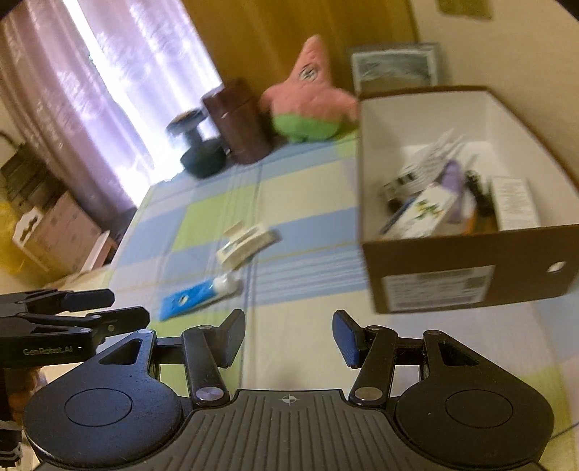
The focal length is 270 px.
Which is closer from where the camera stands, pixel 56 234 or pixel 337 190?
pixel 337 190

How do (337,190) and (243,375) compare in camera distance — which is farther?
(337,190)

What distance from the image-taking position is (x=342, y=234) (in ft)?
1.225

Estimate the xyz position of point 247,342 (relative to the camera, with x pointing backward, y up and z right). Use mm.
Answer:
(-313, -110, -49)

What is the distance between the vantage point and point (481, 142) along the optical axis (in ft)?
1.278

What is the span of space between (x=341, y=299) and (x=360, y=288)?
1.06 inches

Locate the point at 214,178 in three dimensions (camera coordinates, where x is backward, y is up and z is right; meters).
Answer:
(-0.637, 0.180, -0.181)

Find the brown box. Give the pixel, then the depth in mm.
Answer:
[467, 254], 178 mm

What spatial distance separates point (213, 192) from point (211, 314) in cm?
32.6

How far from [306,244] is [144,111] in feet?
5.073

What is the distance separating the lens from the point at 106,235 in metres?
1.533

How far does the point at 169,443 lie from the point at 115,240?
1.983m

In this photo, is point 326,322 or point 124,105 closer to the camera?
point 326,322

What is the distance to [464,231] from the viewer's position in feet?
0.977

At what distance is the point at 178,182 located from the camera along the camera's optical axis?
69.9 centimetres

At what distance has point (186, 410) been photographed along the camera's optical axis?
52 mm

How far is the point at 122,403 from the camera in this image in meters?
0.046

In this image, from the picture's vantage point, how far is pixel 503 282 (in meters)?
0.192
